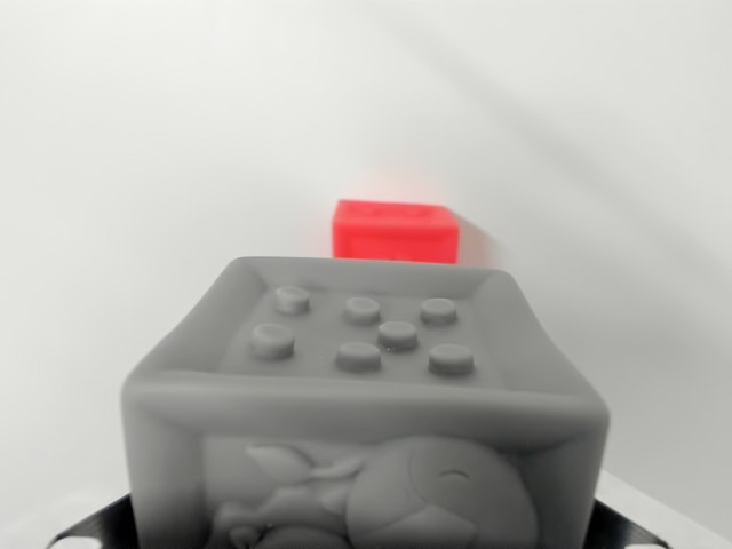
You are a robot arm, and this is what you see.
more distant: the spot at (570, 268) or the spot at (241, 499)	spot at (570, 268)
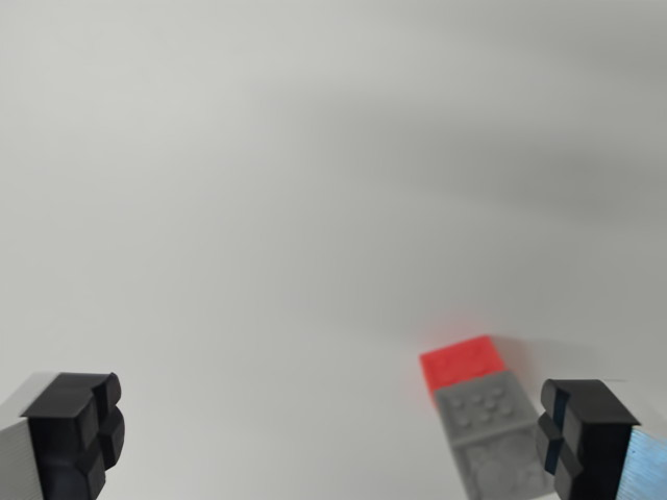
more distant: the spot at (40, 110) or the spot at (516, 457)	spot at (40, 110)
